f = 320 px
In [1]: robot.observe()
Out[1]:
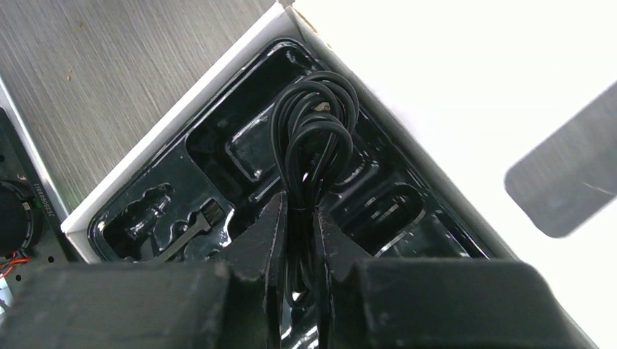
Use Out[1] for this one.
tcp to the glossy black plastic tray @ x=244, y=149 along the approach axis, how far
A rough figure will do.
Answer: 0.07m
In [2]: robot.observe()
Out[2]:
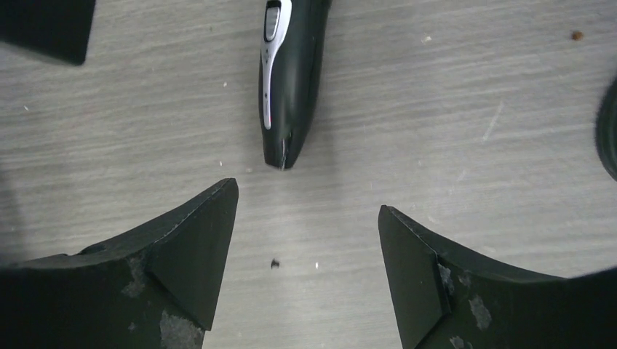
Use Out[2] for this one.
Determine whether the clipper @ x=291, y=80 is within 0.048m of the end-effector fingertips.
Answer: nope
